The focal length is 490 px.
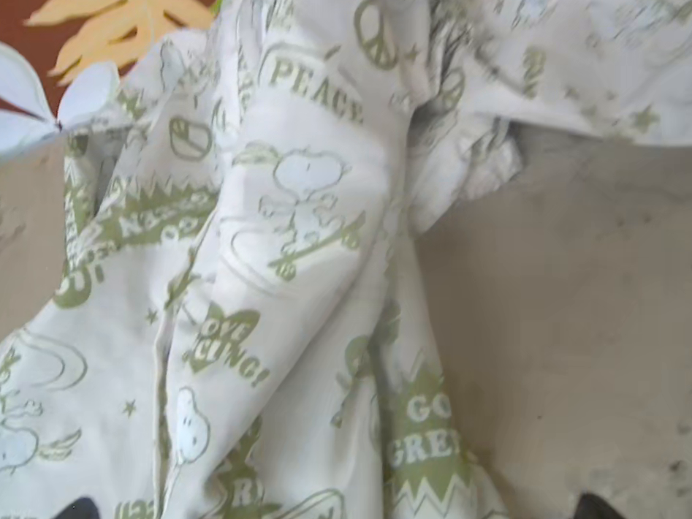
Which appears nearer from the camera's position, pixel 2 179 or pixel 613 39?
pixel 613 39

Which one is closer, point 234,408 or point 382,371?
point 234,408

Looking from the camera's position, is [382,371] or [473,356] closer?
[382,371]

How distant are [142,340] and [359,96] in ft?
0.501

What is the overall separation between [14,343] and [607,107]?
0.307 m

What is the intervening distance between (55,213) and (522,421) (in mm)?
424

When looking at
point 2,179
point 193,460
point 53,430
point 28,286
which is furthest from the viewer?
point 2,179

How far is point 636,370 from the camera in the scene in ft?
0.752

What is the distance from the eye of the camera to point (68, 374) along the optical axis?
230 millimetres

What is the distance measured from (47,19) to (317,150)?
1.261 feet

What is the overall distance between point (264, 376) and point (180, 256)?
0.285ft

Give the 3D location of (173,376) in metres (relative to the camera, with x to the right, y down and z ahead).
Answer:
(-0.071, 0.044, 0.200)

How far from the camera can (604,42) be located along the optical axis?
277mm

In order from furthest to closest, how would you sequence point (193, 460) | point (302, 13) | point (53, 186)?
point (53, 186)
point (302, 13)
point (193, 460)

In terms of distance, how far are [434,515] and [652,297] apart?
14.3 centimetres

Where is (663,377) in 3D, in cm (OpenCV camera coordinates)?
(14.1, 4.9, 22.5)

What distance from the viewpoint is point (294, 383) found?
20.7 centimetres

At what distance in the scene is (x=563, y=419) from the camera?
0.759ft

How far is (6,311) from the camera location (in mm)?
407

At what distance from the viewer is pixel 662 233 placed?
0.253 m

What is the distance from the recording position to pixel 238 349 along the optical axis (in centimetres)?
19.6

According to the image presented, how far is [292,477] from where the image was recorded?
0.204 metres

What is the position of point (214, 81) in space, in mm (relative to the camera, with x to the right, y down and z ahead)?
(-79, -99, 289)
